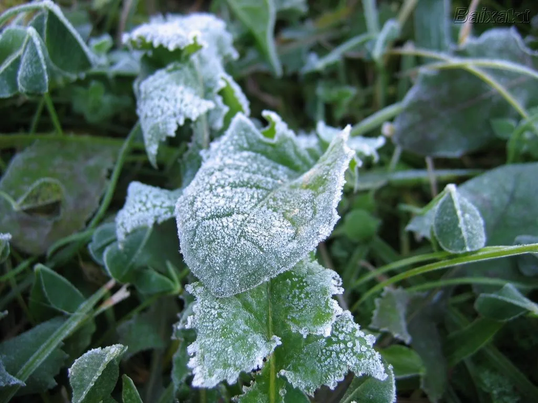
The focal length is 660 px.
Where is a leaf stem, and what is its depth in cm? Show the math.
Position in the image: (377, 118)
Edge pixels: (350, 134), (403, 104)
Size in the image = √((403 - 350)² + (134 - 104)²) = 61 px
Physical size ≈ 2.0 cm
Distance from the camera = focal length · physical size / size in the image = 660 · 2.0 / 61 = 21.6 cm
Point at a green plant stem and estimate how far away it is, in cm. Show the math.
Position in the image: (114, 177)
Edge pixels: (92, 227), (138, 122)
Size in the image = √((138 - 92)² + (227 - 122)²) = 115 px
Physical size ≈ 3.5 cm
Distance from the camera = focal length · physical size / size in the image = 660 · 3.5 / 115 = 20.1 cm
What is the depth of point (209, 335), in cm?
15.6
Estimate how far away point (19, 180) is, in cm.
20.1
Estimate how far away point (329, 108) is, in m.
0.240
